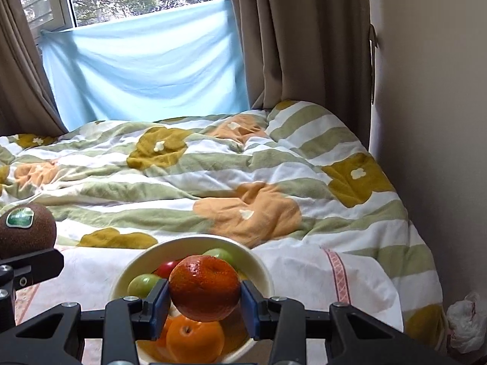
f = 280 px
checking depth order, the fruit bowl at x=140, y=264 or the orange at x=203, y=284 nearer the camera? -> the orange
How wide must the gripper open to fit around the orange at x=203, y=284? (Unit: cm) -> approx. 3.2 centimetres
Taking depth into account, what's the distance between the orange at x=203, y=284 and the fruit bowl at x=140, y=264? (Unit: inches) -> approx. 10.5 inches
